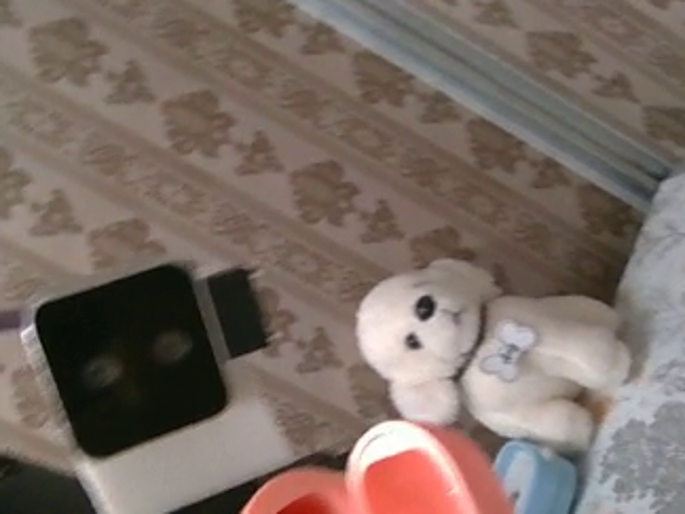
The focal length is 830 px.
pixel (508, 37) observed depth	806 millimeters.
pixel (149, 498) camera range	198 millimeters.
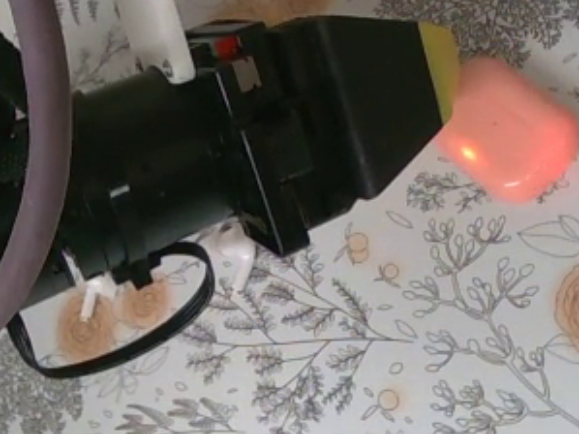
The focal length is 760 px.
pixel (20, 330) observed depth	229 millimeters.
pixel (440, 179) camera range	328 millimeters.
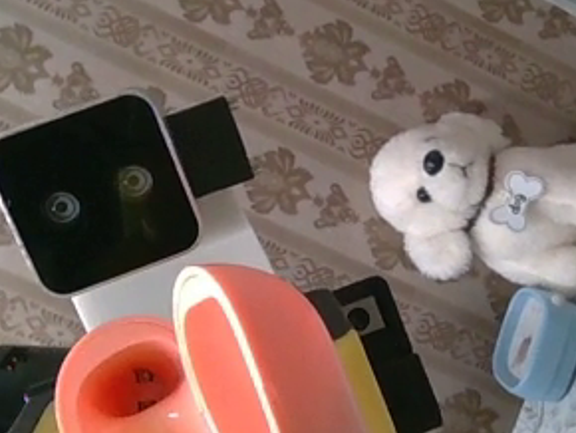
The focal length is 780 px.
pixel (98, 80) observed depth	742 millimeters.
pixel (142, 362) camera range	111 millimeters.
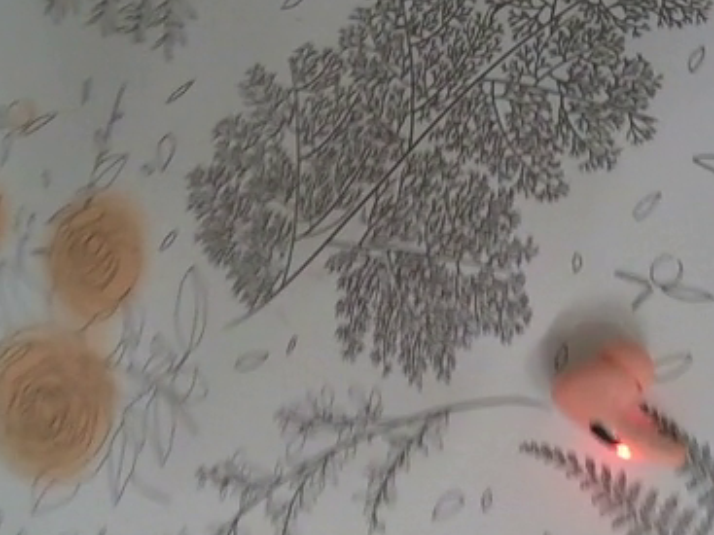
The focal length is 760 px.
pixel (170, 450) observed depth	194 millimeters.
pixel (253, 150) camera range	192 millimeters.
